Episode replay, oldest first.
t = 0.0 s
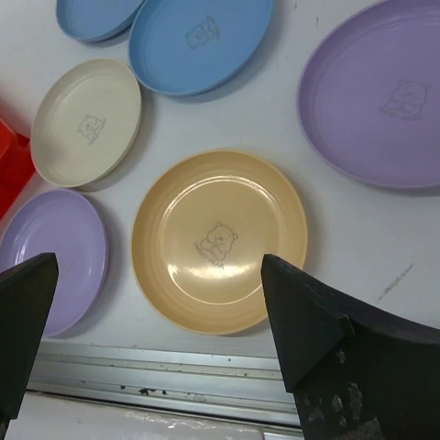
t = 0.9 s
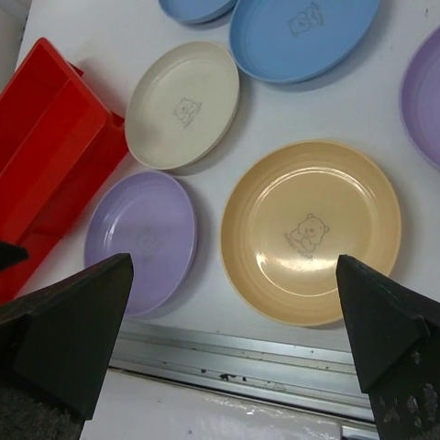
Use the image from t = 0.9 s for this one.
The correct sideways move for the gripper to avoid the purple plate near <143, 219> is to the right.
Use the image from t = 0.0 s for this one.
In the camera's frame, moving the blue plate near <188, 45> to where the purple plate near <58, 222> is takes 18.6cm left, 23.9cm down and 3.6cm forward.
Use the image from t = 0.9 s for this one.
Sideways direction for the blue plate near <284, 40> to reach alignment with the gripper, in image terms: left.
